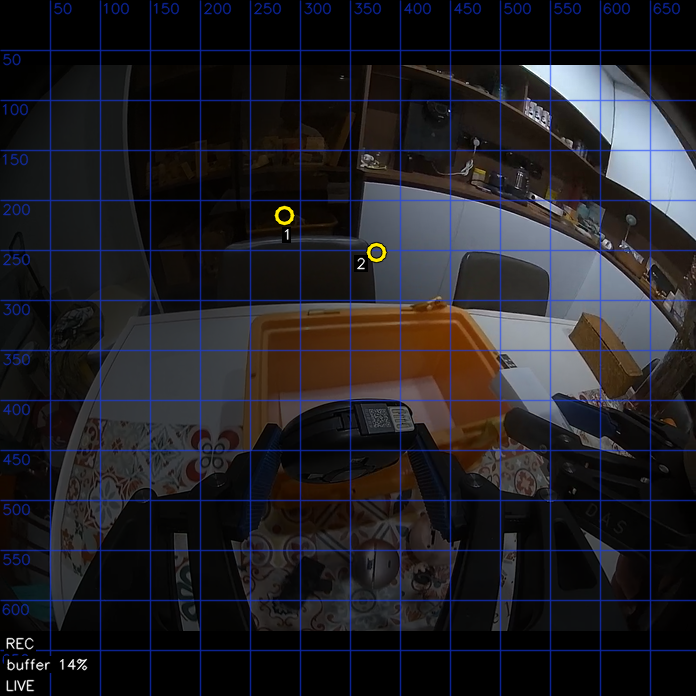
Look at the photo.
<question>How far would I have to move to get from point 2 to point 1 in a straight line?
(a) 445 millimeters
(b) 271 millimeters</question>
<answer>a</answer>
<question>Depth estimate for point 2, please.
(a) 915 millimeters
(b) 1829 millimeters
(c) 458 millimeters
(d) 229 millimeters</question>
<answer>a</answer>
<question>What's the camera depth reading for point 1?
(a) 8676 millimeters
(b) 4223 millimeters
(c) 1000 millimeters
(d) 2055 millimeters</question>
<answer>c</answer>
